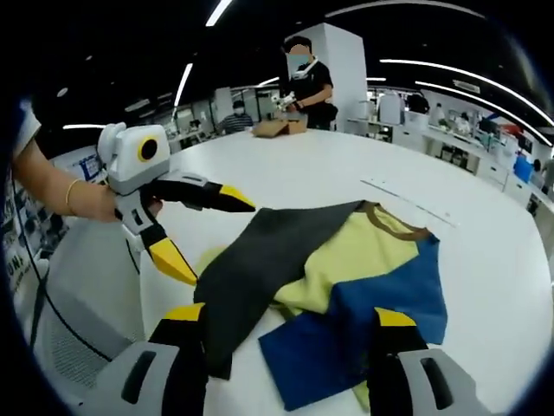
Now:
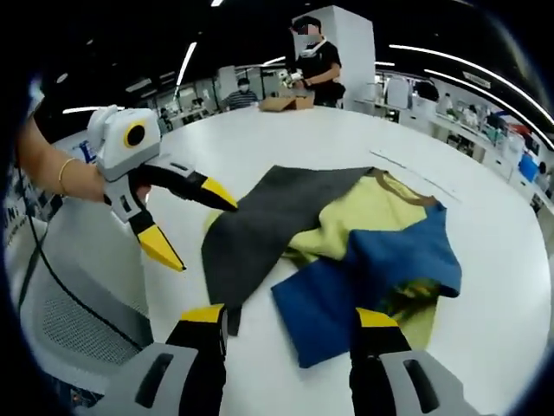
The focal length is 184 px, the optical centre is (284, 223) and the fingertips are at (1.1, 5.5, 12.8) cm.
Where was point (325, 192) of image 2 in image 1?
[313, 236]
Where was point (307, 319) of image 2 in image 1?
[292, 369]
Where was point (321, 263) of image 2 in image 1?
[305, 316]
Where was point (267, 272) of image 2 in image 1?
[254, 324]
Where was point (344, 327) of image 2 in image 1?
[328, 376]
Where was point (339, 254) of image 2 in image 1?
[322, 308]
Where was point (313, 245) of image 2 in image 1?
[298, 299]
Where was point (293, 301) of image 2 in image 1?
[279, 351]
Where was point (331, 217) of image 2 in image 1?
[315, 268]
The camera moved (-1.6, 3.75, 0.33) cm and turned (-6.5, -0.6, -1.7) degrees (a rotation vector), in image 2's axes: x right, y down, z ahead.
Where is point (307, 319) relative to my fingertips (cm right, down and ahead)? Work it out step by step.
Same point in image 1: (292, 369)
Lens distortion: too large to triangulate
Estimated depth ≈ 14.4 cm
Right of the camera ≈ 1.9 cm
Down from the camera ≈ 8.4 cm
From the fingertips = (right, down, depth) − fingertips = (1.9, 8.4, 14.4) − (1.1, 5.5, 12.8) = (0.8, 2.9, 1.6) cm
Between the fingers? no
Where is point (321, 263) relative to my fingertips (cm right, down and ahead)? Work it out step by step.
Same point in image 1: (305, 316)
Lens distortion: too large to triangulate
Estimated depth ≈ 17.8 cm
Right of the camera ≈ 3.7 cm
Down from the camera ≈ 4.0 cm
From the fingertips = (right, down, depth) − fingertips = (3.7, 4.0, 17.8) − (1.1, 5.5, 12.8) = (2.6, -1.5, 5.0) cm
Between the fingers? no
